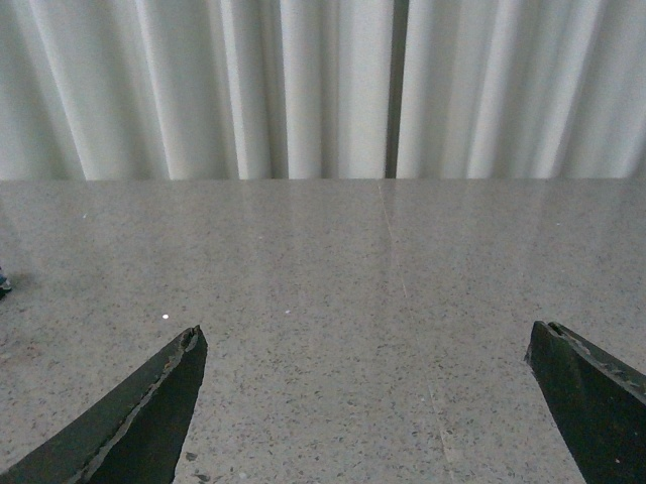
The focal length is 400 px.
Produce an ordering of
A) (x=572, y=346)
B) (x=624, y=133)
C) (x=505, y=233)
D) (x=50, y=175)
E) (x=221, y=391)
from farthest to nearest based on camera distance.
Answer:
(x=50, y=175) → (x=624, y=133) → (x=505, y=233) → (x=221, y=391) → (x=572, y=346)

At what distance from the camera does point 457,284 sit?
0.40 meters

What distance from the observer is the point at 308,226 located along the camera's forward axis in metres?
0.51

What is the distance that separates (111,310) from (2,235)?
259 millimetres

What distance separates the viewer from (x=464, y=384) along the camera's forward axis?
28.8cm

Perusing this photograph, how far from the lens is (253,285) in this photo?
39.6cm

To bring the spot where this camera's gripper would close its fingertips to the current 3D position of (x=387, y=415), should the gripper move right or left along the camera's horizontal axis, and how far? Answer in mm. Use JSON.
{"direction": "right", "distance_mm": 34}

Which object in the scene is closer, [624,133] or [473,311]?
[473,311]

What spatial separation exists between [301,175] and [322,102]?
123 mm

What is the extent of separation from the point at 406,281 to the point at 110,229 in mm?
377

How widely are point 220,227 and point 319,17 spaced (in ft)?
1.09

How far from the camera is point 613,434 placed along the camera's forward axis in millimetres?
75

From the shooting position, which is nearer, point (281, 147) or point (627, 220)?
point (627, 220)

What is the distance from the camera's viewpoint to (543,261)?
0.43 m

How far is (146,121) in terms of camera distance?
0.67 m

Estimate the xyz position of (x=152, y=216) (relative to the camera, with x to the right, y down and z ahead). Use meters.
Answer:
(-0.231, -0.042, 0.544)

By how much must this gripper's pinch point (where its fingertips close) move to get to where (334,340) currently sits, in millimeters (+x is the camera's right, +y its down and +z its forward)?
(1, 54, 227)

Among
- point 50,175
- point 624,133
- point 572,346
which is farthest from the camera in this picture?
point 50,175

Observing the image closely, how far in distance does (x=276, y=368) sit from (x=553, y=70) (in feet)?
1.95

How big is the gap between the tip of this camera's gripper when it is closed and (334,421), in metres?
0.19

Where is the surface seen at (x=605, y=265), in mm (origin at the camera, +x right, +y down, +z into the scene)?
(301, 20, 425)

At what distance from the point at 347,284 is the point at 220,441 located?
0.624 ft

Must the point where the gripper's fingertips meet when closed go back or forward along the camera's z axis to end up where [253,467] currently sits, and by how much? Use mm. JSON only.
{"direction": "forward", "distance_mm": 135}

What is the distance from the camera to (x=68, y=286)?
0.40 metres

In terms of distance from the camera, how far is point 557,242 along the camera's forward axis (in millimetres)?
468

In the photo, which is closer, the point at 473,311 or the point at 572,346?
the point at 572,346

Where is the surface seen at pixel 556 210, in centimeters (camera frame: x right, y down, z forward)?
(32.1, -5.0, 54.9)
